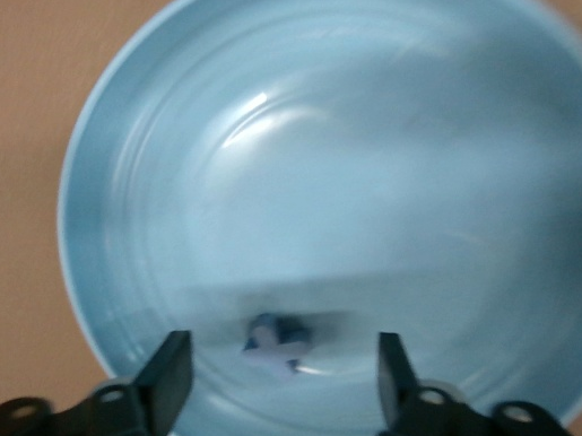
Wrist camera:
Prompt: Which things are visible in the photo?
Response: A light blue dish, a small dark blue and greyish object, two black gripper fingers and a tan surface are visible.

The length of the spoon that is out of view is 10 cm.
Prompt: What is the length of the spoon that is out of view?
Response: The spoon is 10 cm long.

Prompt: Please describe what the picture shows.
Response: The picture shows a robot's black gripper fingers above a glossy light blue dish on a tan surface, with a small dark blue and greyish object lying in the dish.

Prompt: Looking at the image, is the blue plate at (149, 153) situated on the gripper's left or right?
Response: left

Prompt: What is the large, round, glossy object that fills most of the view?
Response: A light blue plate or shallow bowl.

